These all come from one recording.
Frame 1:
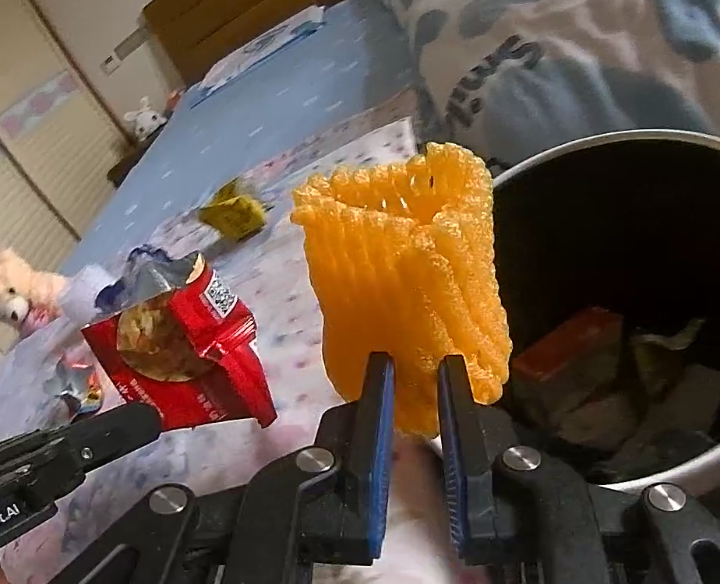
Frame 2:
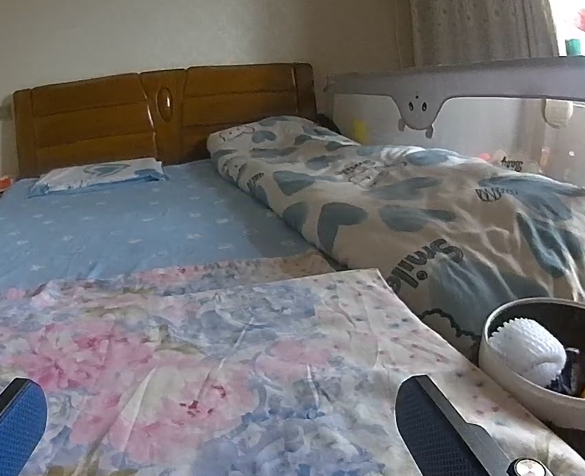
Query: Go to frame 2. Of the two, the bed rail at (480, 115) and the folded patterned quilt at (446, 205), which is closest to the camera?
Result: the folded patterned quilt
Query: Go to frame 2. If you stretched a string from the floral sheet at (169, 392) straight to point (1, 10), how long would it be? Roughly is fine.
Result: 265 centimetres
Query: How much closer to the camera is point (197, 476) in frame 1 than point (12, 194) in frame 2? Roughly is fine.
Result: 151 centimetres
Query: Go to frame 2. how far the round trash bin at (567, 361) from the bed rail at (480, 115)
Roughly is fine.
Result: 105 centimetres
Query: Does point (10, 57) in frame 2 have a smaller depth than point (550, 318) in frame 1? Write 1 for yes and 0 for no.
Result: 0
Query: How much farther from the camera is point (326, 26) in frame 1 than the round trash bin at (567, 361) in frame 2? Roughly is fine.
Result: 126 centimetres
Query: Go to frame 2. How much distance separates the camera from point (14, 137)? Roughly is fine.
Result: 207 centimetres
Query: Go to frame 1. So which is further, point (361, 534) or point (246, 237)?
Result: point (246, 237)
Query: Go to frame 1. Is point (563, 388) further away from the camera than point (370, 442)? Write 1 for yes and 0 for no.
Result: 1
